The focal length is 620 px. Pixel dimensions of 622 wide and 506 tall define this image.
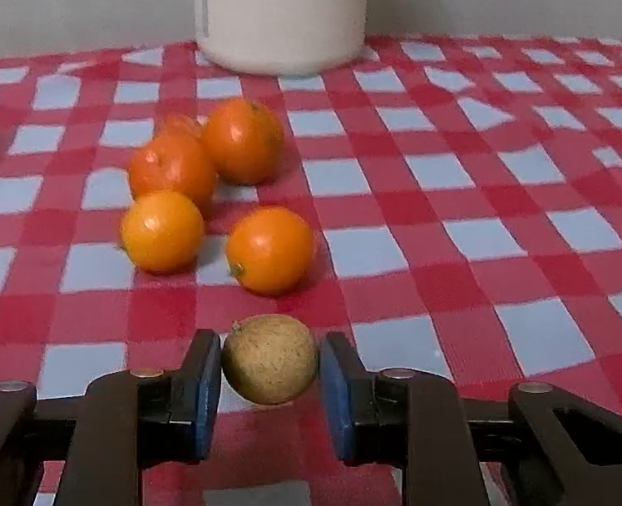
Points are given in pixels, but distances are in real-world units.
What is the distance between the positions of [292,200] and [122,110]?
149mm

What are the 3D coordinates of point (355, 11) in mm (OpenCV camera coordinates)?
(33, -170, 419)

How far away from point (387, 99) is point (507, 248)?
0.533ft

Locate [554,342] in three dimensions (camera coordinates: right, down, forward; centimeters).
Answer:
(9.0, 3.4, 21.7)

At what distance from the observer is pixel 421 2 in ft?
1.754

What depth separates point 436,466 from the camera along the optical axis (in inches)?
3.06

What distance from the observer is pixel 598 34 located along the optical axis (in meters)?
0.579

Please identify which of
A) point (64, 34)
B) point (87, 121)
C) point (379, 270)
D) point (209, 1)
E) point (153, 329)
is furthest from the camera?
point (64, 34)

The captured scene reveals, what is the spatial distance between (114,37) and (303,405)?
0.427 meters

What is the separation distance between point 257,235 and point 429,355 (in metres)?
0.075

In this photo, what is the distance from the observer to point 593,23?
571 millimetres

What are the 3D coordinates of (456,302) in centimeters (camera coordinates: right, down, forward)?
(5.6, 1.9, 23.6)

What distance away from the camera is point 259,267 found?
22.4 centimetres

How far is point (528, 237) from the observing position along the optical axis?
0.272 meters

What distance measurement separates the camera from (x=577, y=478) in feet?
0.233

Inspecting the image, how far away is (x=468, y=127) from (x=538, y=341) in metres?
0.180

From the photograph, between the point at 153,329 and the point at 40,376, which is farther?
the point at 153,329

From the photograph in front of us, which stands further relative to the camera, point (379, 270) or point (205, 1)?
point (205, 1)

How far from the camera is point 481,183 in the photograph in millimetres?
309

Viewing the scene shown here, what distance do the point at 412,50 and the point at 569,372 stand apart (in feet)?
1.099

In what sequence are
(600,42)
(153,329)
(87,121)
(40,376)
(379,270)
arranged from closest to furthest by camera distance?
(40,376), (153,329), (379,270), (87,121), (600,42)

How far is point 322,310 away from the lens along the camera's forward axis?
231 millimetres

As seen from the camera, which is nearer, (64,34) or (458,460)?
(458,460)
